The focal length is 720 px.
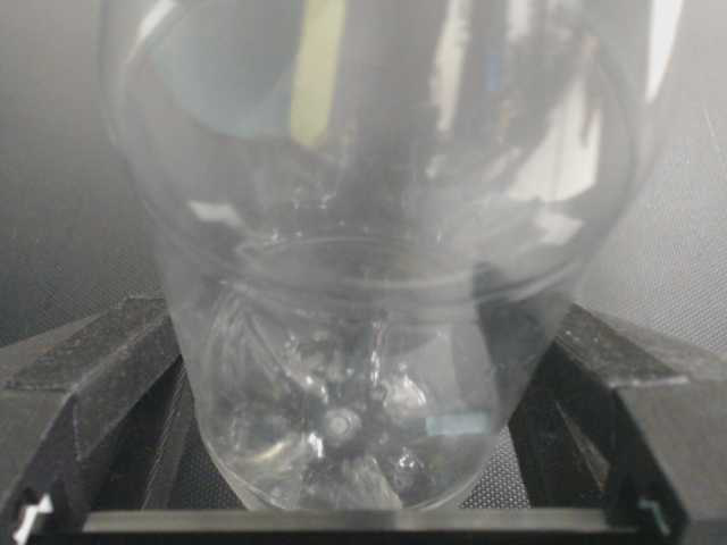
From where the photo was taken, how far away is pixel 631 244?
0.599 feet

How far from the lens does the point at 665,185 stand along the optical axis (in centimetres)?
19.2

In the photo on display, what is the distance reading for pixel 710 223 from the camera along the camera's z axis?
0.183 meters
